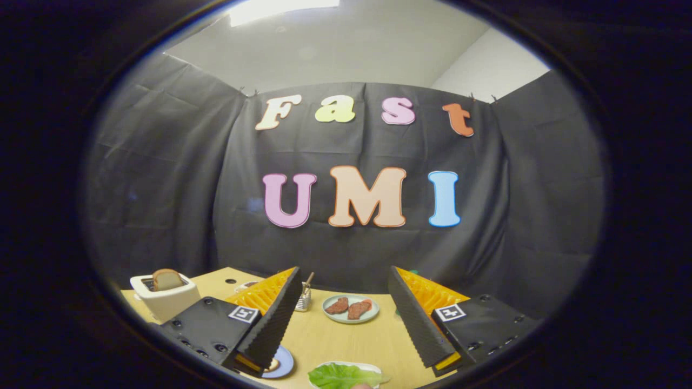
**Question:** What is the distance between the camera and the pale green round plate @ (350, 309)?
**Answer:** approx. 0.505 m

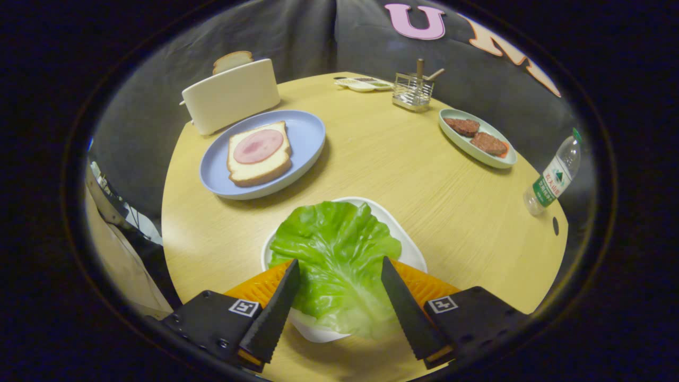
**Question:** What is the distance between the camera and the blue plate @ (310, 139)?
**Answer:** approx. 0.249 m

